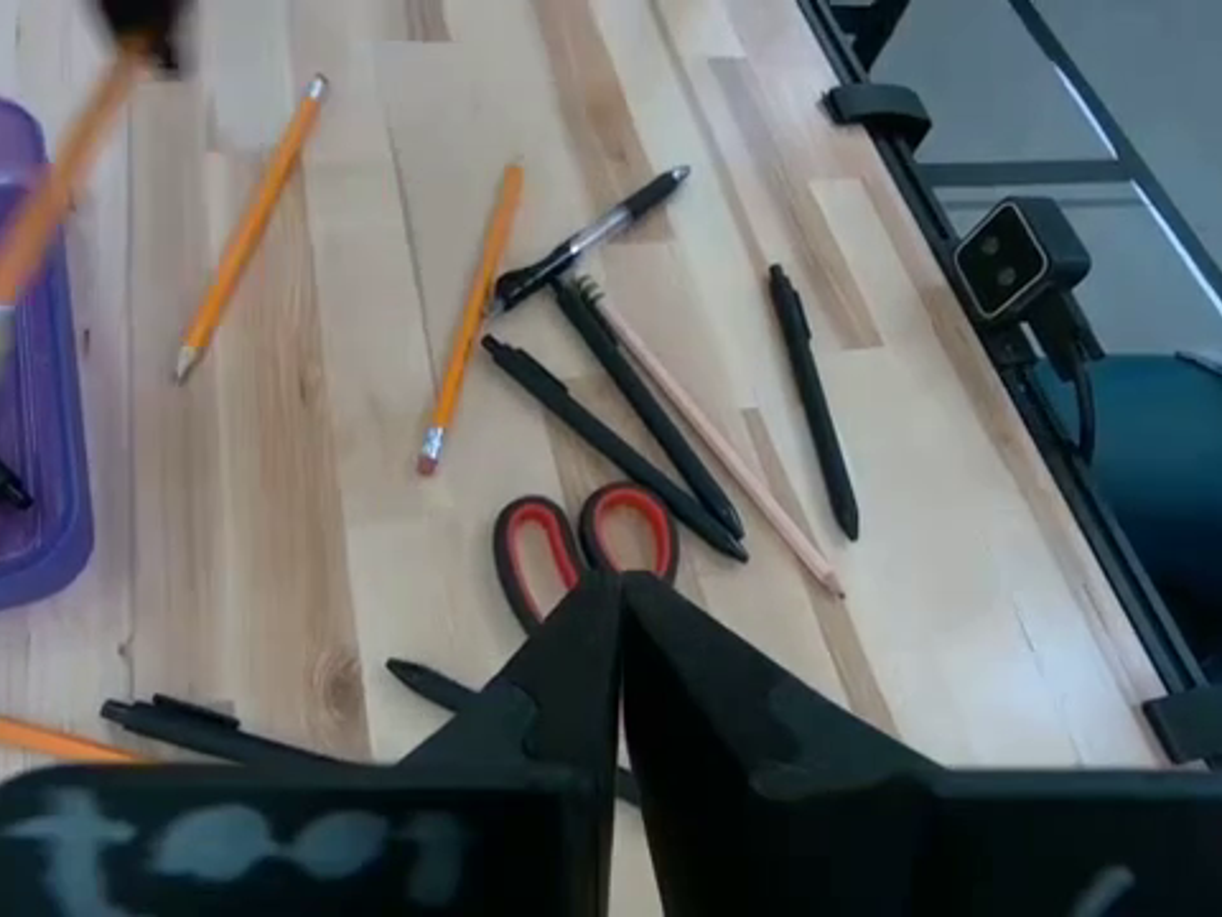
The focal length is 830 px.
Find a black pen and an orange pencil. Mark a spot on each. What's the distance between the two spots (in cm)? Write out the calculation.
Black pen: pixel (512, 357), depth ≈ 35.5 cm
Orange pencil: pixel (507, 202), depth ≈ 40.1 cm
Offset in the image plane ≈ 8.2 cm
Depth offset = 40.1 - 35.5 = 4.6 cm
Straight-line distance = √(offset in the image plane² + depth offset²) = √(8.2² + 4.6²) = 9.4 cm
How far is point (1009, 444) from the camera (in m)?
0.387
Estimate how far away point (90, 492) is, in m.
0.303
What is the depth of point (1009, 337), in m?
0.410
